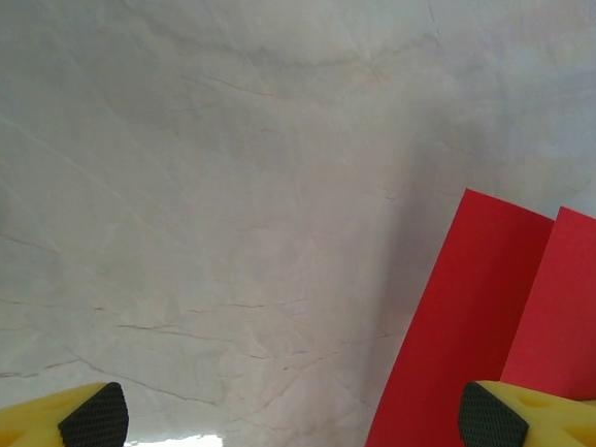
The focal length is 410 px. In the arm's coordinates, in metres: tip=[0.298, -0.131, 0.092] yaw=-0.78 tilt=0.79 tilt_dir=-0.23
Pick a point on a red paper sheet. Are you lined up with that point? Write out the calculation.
Red paper sheet: pixel (464, 324)
Going straight down, the gripper lands at: (157, 333)
Gap right in the picture ≈ 0.134 m
Gap up in the picture ≈ -0.010 m, ignoring height (the point only appears above the landing spot because of the viewpoint)
Picture right, in the arm's axes = (cos(yaw), sin(yaw)) = (cos(-0.78), sin(-0.78)) = (0.711, -0.703)
Picture up, in the arm's axes = (-sin(yaw), cos(yaw)) = (0.703, 0.711)
Move = gap right × picture right + gap up × picture up = 0.134 × (0.711, -0.703) + (-0.010) × (0.703, 0.711) = (0.088, -0.101) m
New position = tip + move = (0.298, -0.131) + (0.088, -0.101) = (0.386, -0.232) m
Distance to move = √(0.088² + (-0.101)²) = 0.134 m
Lined up (within 0.02 m)? 0.134 ≥ 0.02, so no
